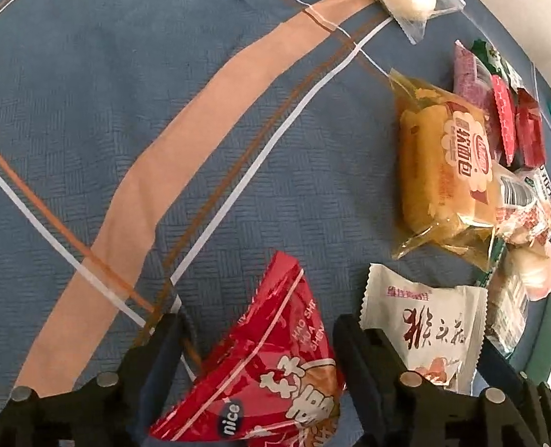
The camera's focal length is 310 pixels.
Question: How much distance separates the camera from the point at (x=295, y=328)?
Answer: 8.7 centimetres

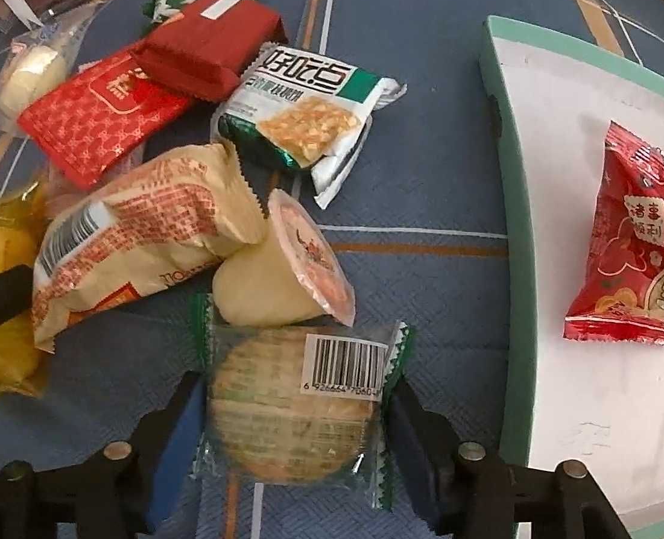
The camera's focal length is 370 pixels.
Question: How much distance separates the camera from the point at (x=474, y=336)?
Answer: 12.7 centimetres

